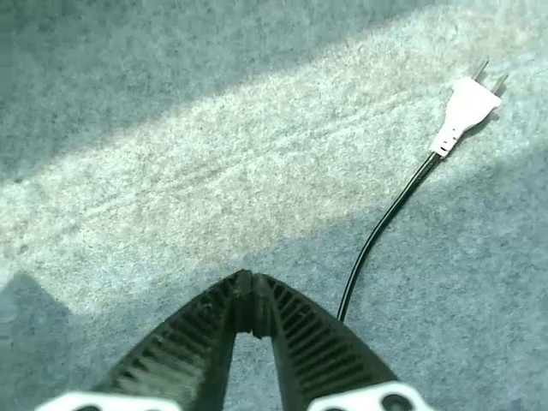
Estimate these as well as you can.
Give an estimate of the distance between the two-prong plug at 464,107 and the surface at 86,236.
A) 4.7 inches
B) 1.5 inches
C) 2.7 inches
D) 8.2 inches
D)
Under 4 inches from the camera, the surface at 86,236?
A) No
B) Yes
A)
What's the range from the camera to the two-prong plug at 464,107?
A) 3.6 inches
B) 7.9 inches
B)
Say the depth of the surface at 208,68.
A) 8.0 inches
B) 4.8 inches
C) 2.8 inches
A)
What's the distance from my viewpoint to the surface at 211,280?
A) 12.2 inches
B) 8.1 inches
B)
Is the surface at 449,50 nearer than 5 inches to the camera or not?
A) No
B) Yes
A)
